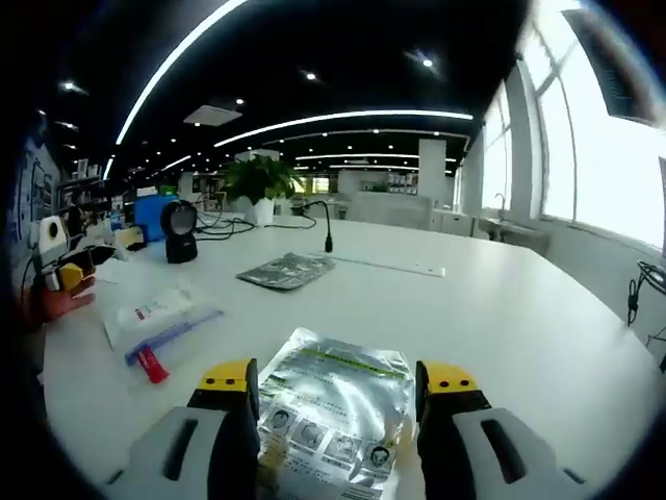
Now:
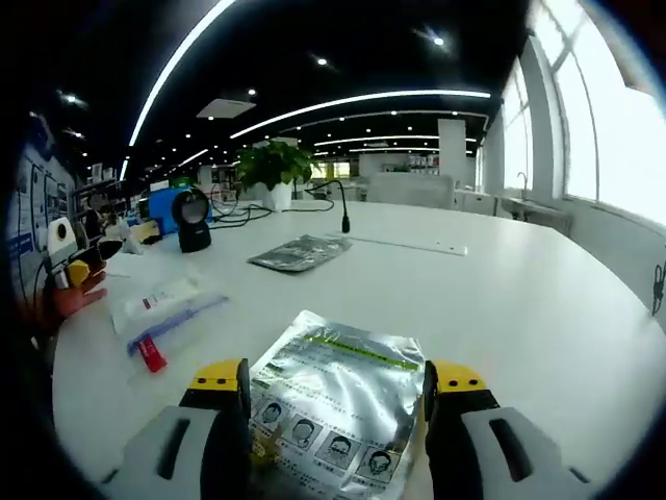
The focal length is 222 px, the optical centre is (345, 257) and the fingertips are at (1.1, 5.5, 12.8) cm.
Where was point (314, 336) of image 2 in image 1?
[311, 350]
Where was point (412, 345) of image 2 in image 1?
[399, 357]
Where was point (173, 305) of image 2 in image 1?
[168, 317]
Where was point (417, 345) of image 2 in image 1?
[403, 358]
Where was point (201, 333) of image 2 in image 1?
[199, 346]
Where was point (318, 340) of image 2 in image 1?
[315, 353]
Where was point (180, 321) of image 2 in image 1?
[178, 333]
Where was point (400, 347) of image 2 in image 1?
[388, 359]
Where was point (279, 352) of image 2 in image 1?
[280, 365]
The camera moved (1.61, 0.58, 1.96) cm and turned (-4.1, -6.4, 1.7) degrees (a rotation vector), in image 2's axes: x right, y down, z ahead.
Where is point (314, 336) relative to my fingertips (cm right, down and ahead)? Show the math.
Same point in image 1: (311, 350)
Lens distortion: small
With the camera's turn undone = (311, 350) rotated by (4.1, 6.4, -1.7) degrees = (339, 332)
Disparity in x = 339 - 314 = 25 px
Pixels from centre = 339 - 345 = -6 px
Depth = (focal length * move right - pixels from centre * move ahead) / disparity = (222 * 1.61 - (-6) * 1.96) / 25 = (357.42 - (-11.76)) / 25 = 369.18 / 25 = 14.8 cm
Right of the camera: about -2.2 cm
Down from the camera: about 5.6 cm
From the fingertips = (right, down, depth) - fingertips = (-2.2, 5.6, 14.8) - (1.1, 5.5, 12.8) = (-3.3, 0.1, 2.0) cm
Would closing now pinch that exact spot? no
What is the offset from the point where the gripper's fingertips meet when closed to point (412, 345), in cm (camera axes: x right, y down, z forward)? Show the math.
Same point in image 1: (399, 357)
Lens distortion: small
With the camera's turn undone = (399, 357) rotated by (4.1, 6.4, -1.7) degrees = (427, 340)
Disparity in x = 427 - 412 = 15 px
Pixels from centre = 427 - 345 = 82 px
Depth = (focal length * move right - pixels from centre * move ahead) / disparity = (222 * 1.61 - 82 * 1.96) / 15 = (357.42 - 160.72) / 15 = 196.7 / 15 = 13.1 cm
Right of the camera: about 4.3 cm
Down from the camera: about 5.7 cm
From the fingertips = (right, down, depth) - fingertips = (4.3, 5.7, 13.1) - (1.1, 5.5, 12.8) = (3.2, 0.2, 0.3) cm
Would closing now pinch that exact spot? maybe
